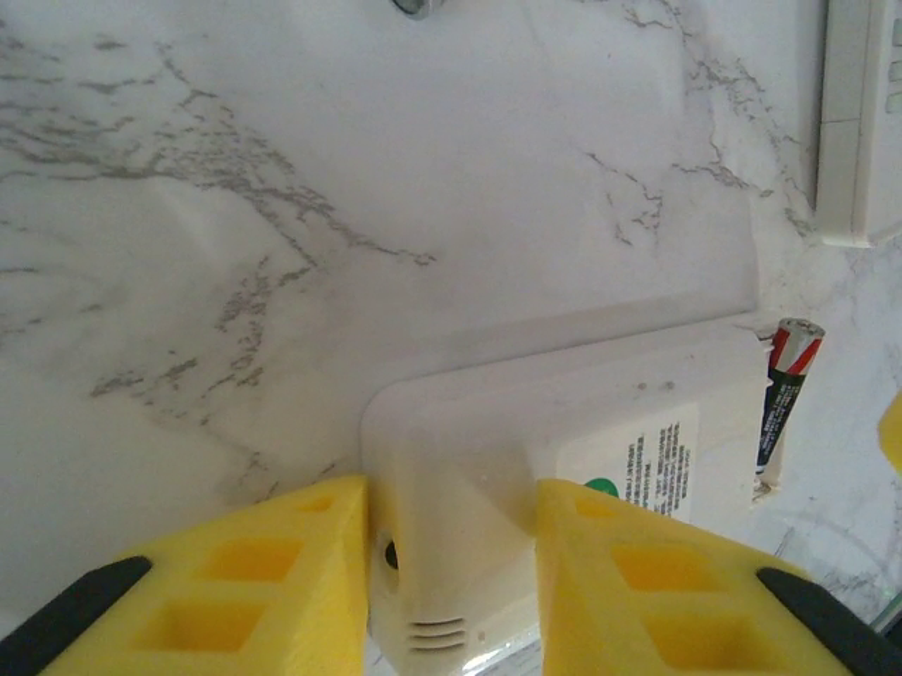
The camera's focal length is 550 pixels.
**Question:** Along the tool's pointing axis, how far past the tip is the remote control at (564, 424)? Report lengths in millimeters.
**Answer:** roughly 5 mm

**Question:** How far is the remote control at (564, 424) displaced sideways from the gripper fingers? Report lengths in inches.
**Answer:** right: 0.7 in

